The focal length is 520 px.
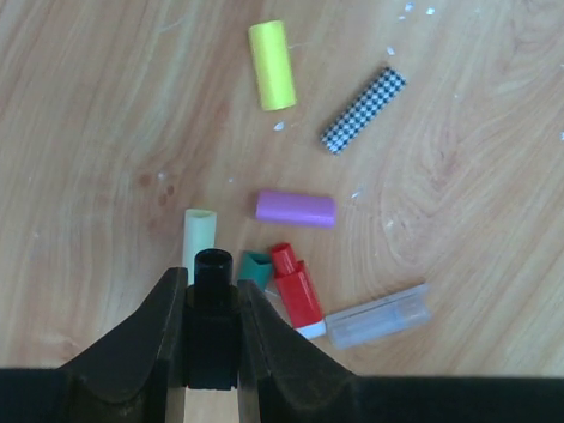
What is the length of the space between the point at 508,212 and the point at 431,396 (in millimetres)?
190

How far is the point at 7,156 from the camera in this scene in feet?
0.668

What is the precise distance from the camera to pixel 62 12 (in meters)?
0.188

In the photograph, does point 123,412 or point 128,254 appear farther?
point 128,254

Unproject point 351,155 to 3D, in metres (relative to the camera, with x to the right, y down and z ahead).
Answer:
(0.026, -0.021, 0.204)

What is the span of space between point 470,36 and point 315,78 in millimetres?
55

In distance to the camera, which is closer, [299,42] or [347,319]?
[299,42]

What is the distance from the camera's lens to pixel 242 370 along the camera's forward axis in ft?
0.309

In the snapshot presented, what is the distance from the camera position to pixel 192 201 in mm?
209

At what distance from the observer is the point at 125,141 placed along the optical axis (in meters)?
0.202

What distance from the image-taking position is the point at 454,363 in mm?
228

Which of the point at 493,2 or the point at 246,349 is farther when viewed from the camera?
the point at 493,2

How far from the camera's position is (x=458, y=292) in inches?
8.63

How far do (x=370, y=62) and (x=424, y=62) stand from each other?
19 mm

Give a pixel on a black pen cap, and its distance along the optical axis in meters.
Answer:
(213, 267), 0.117 meters

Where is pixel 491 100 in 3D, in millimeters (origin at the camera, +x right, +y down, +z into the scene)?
(74, -40, 198)

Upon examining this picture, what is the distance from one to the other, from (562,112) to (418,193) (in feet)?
0.184

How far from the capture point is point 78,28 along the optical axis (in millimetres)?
190
